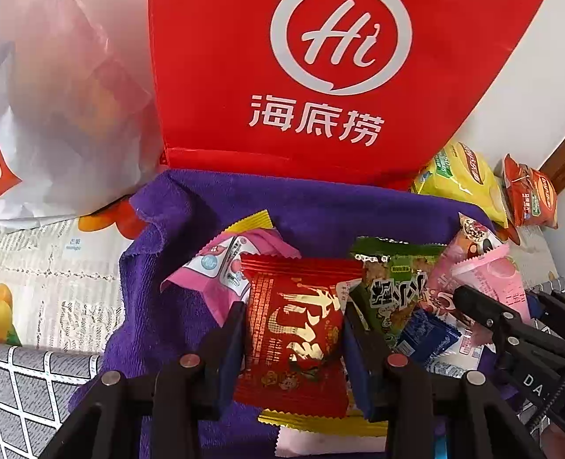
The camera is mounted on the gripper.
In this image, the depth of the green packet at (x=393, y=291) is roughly 14 cm.
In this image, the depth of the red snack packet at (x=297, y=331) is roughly 10 cm.
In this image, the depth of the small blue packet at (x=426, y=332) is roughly 17 cm.
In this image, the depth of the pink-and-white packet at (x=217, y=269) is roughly 13 cm.
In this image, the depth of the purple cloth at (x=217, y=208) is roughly 22 cm.
